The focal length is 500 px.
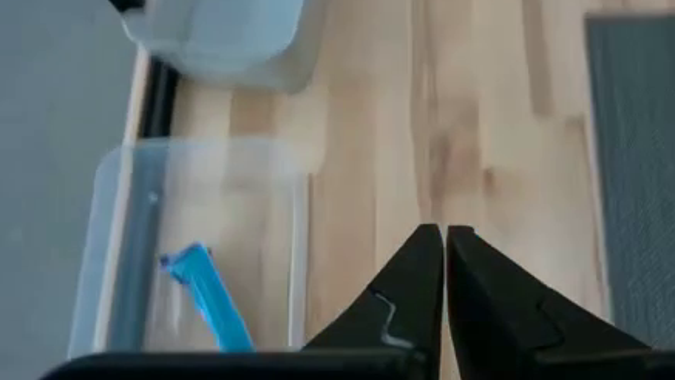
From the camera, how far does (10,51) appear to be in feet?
5.158

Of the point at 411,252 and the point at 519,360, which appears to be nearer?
the point at 519,360

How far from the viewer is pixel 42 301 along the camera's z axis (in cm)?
136.9

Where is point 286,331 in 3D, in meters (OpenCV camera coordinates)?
(-0.038, 0.109, 0.401)

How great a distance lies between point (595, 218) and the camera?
0.378 meters

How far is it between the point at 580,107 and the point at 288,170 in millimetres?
254

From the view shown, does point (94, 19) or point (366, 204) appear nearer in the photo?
point (366, 204)

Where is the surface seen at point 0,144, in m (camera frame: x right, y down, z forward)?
(-0.935, -0.131, 1.503)

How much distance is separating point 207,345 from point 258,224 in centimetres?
10.0

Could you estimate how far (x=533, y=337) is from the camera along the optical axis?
0.196ft

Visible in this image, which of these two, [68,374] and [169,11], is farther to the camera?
[169,11]

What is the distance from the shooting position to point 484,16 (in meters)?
0.434

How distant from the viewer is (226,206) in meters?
0.435

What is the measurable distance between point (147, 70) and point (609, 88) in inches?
15.96

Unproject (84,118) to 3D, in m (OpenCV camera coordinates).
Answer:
(-0.700, -0.203, 1.469)

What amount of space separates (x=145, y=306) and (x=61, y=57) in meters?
1.375

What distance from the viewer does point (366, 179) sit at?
419 millimetres

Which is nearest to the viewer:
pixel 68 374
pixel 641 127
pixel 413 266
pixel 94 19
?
pixel 68 374

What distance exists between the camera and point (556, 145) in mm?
396

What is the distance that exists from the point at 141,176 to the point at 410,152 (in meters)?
0.219

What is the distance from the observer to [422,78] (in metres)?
0.431

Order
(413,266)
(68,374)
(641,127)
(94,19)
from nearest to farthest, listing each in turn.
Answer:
1. (68,374)
2. (413,266)
3. (641,127)
4. (94,19)

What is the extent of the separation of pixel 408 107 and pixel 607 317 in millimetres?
230
